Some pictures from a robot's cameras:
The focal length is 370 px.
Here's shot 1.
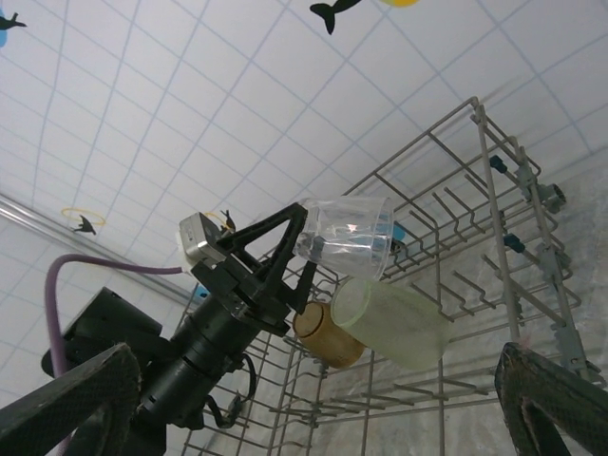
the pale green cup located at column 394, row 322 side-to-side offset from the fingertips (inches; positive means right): 3.2
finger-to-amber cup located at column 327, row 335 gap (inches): 14.3
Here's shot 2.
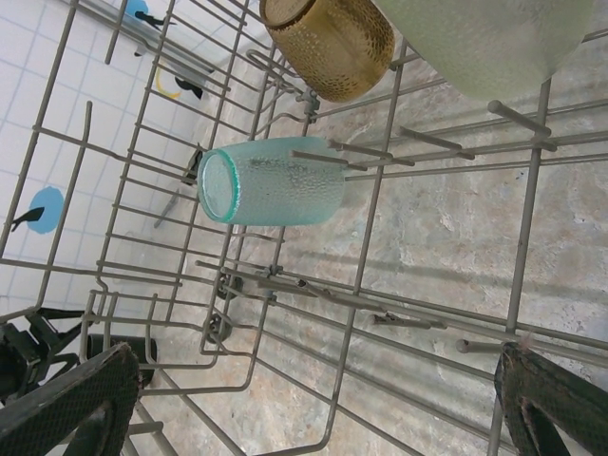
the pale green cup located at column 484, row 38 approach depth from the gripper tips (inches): 4.8
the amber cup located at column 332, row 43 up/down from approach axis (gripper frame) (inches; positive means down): -3.0
